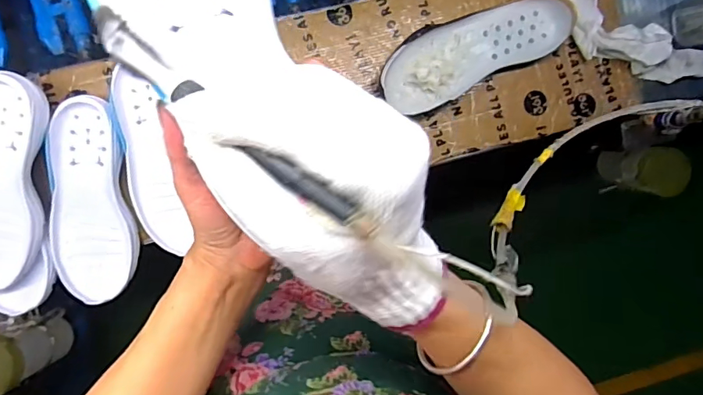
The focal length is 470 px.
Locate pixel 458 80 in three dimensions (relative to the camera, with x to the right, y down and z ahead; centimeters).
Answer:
(14.1, -15.4, 61.1)

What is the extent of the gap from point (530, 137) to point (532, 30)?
0.14 m

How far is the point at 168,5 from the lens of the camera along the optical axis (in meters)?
0.24

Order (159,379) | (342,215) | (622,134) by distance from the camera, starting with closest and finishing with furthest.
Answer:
1. (342,215)
2. (159,379)
3. (622,134)

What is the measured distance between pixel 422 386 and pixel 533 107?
45.5 cm

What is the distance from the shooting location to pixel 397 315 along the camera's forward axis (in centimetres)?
24.4

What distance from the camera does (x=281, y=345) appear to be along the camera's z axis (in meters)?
0.39

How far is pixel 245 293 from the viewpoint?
0.34 meters

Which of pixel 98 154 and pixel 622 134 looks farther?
pixel 622 134

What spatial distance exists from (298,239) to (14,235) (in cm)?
50.1

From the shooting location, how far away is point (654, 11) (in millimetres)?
655

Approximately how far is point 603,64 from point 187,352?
634mm

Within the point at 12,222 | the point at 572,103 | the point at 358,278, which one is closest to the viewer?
the point at 358,278

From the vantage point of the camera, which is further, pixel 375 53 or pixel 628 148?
pixel 628 148

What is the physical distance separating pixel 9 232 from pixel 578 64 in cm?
74.5

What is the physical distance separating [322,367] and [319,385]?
0.03m

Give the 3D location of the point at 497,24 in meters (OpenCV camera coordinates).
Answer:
(0.194, -0.229, 0.607)

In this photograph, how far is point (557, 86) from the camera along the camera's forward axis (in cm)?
64.5

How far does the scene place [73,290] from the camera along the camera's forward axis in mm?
580

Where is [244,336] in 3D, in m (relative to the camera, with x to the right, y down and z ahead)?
(-0.090, 0.116, 0.412)

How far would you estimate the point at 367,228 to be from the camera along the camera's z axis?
190mm

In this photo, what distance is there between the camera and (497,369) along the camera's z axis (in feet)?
0.94

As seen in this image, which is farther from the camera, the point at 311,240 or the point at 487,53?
the point at 487,53
